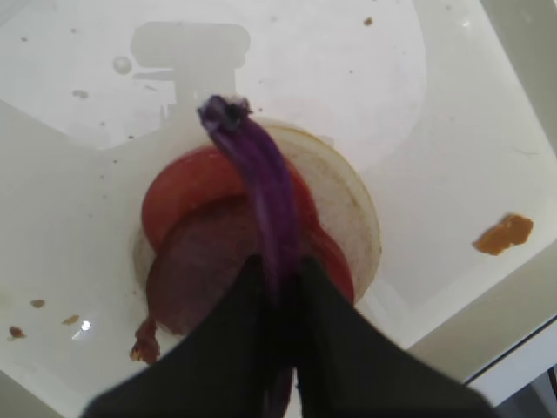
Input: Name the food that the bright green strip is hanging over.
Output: The strip is purple, not green; it's over a stack of round red slices.
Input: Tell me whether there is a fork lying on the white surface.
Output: No, there's no fork.
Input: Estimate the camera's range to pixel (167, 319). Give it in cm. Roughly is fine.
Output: ~14 centimetres.
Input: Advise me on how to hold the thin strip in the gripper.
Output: Grip it lightly so it isn't crushed or snapped.
